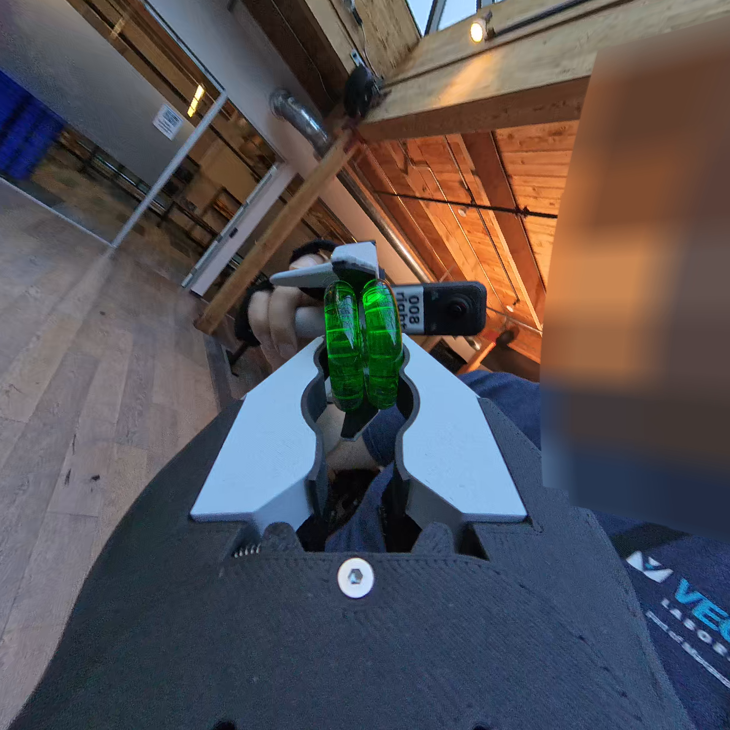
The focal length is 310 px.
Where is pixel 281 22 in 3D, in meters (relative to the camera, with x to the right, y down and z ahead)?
(-0.988, -4.038, 3.609)

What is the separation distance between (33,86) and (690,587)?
540.2cm

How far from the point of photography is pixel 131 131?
3.528 meters

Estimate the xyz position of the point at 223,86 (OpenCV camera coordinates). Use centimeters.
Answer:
(-168.4, -331.6, 365.2)

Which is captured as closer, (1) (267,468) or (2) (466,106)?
(1) (267,468)

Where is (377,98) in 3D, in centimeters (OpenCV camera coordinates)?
(13.3, -277.8, 319.4)

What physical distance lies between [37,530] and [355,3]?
4.491m

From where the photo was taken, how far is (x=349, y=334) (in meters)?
0.114

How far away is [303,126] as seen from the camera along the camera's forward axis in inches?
138.56

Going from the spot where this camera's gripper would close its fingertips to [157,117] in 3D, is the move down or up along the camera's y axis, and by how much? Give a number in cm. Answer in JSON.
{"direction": "up", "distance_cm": 287.0}

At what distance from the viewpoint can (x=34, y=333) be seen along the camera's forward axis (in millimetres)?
1816

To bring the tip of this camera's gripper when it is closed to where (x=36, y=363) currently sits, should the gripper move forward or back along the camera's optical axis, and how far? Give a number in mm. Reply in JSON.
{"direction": "forward", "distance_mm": 1501}

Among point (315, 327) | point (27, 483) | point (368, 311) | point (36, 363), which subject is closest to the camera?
point (368, 311)

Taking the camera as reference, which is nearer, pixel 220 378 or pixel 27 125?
pixel 220 378

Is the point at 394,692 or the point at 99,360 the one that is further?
the point at 99,360

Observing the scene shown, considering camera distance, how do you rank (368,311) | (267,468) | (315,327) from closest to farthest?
(267,468) < (368,311) < (315,327)

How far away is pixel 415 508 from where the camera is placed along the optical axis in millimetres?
72

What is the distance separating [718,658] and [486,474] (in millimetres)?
242

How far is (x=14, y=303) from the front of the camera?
1889 millimetres

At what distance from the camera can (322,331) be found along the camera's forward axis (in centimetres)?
22.4

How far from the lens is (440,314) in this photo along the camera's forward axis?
25.2 centimetres

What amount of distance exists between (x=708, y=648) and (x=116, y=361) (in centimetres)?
274.2

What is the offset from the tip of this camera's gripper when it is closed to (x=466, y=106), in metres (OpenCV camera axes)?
(0.687, -1.735, 1.921)

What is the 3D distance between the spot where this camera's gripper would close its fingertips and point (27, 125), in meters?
5.629

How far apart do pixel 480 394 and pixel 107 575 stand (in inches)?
14.82

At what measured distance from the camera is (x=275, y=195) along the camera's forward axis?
4.480 m

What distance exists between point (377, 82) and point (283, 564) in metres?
4.379
